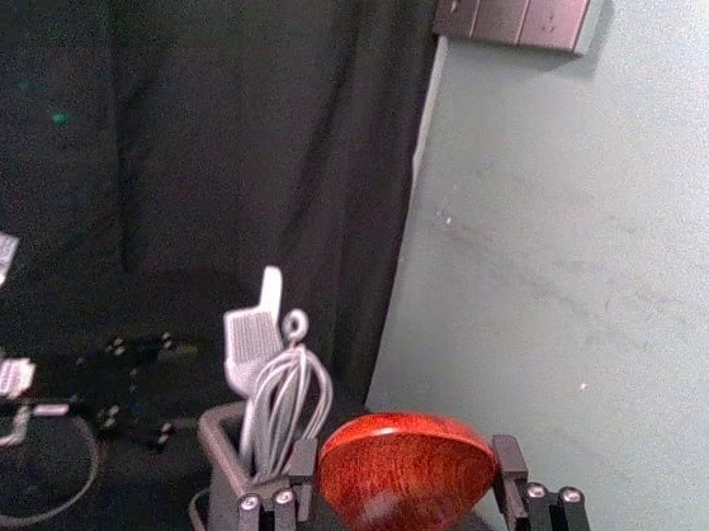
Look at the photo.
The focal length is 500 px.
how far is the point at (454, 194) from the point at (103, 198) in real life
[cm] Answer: 55.6 cm
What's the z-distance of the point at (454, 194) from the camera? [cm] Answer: 85.9 cm
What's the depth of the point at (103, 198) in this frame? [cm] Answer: 75.1 cm
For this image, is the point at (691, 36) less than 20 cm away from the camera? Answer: no
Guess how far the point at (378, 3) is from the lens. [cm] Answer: 79.9 cm
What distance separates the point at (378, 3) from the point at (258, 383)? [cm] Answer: 70.6 cm
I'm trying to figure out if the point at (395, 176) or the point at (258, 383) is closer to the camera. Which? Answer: the point at (258, 383)
